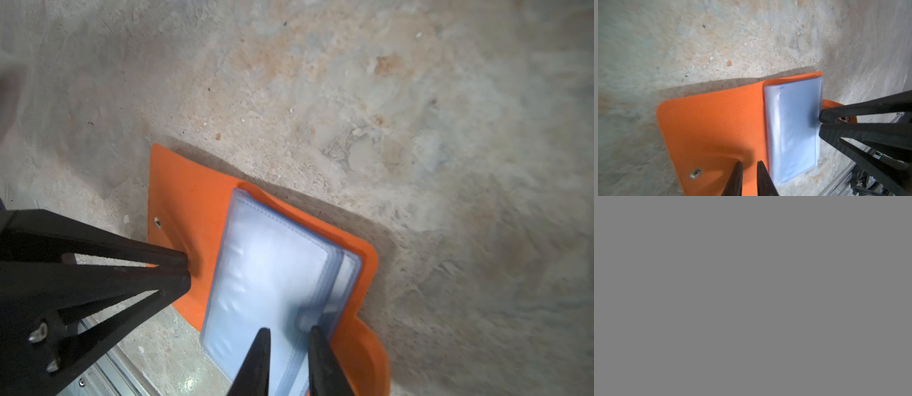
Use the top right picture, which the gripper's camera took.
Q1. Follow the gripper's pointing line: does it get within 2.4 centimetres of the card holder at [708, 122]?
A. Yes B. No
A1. B

